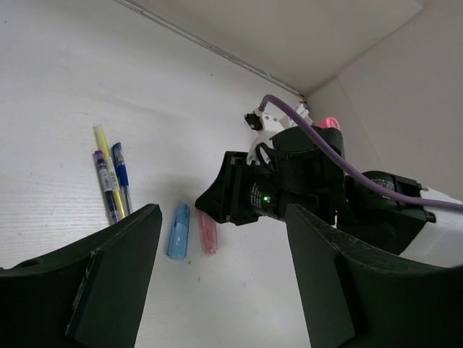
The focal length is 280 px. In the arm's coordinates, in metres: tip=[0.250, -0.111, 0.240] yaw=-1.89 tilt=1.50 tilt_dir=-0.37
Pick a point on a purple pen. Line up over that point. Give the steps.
Purple pen: pixel (103, 173)
Spot straight below the gripper: (82, 288)
Gap right in the picture ≈ -0.015 m, after correcting for the viewing angle (in raw pixels, the point is right of the landing spot)
Gap up in the picture ≈ 0.136 m
Picture right, in the arm's axes = (cos(yaw), sin(yaw)) = (cos(-1.89), sin(-1.89)) = (-0.314, -0.949)
Picture up, in the arm's axes = (-sin(yaw), cos(yaw)) = (0.949, -0.314)
Move = gap right × picture right + gap up × picture up = -0.015 × (-0.314, -0.949) + 0.136 × (0.949, -0.314) = (0.134, -0.028) m
New position = tip + move = (0.250, -0.111) + (0.134, -0.028) = (0.384, -0.139) m
Distance to move = √(0.134² + (-0.028)²) = 0.137 m
Lined up before the move (within 0.02 m)? 0.137 ≥ 0.02, so no
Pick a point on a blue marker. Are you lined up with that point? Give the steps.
Blue marker: pixel (177, 246)
Spot straight below the gripper: (82, 288)
Gap right in the picture ≈ 0.102 m
Gap up in the picture ≈ 0.068 m
Picture right, in the arm's axes = (cos(yaw), sin(yaw)) = (cos(-1.89), sin(-1.89)) = (-0.314, -0.949)
Picture up, in the arm's axes = (-sin(yaw), cos(yaw)) = (0.949, -0.314)
Move = gap right × picture right + gap up × picture up = 0.102 × (-0.314, -0.949) + 0.068 × (0.949, -0.314) = (0.033, -0.118) m
New position = tip + move = (0.250, -0.111) + (0.033, -0.118) = (0.283, -0.229) m
Distance to move = √(0.033² + (-0.118)²) = 0.123 m
Lined up (within 0.02 m)? 0.123 ≥ 0.02, so no
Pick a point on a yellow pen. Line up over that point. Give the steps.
Yellow pen: pixel (98, 130)
Spot straight below the gripper: (82, 288)
Gap right in the picture ≈ -0.038 m, after correcting for the viewing angle (in raw pixels, the point is right of the landing spot)
Gap up in the picture ≈ 0.197 m
Picture right, in the arm's axes = (cos(yaw), sin(yaw)) = (cos(-1.89), sin(-1.89)) = (-0.314, -0.949)
Picture up, in the arm's axes = (-sin(yaw), cos(yaw)) = (0.949, -0.314)
Move = gap right × picture right + gap up × picture up = -0.038 × (-0.314, -0.949) + 0.197 × (0.949, -0.314) = (0.199, -0.026) m
New position = tip + move = (0.250, -0.111) + (0.199, -0.026) = (0.449, -0.137) m
Distance to move = √(0.199² + (-0.026)²) = 0.201 m
Lined up before the move (within 0.02 m)? 0.201 ≥ 0.02, so no
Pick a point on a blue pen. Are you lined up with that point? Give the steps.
Blue pen: pixel (121, 170)
Spot straight below the gripper: (82, 288)
Gap right in the picture ≈ 0.005 m
Gap up in the picture ≈ 0.150 m
Picture right, in the arm's axes = (cos(yaw), sin(yaw)) = (cos(-1.89), sin(-1.89)) = (-0.314, -0.949)
Picture up, in the arm's axes = (-sin(yaw), cos(yaw)) = (0.949, -0.314)
Move = gap right × picture right + gap up × picture up = 0.005 × (-0.314, -0.949) + 0.150 × (0.949, -0.314) = (0.141, -0.052) m
New position = tip + move = (0.250, -0.111) + (0.141, -0.052) = (0.391, -0.163) m
Distance to move = √(0.141² + (-0.052)²) = 0.150 m
Lined up (within 0.02 m)? 0.150 ≥ 0.02, so no
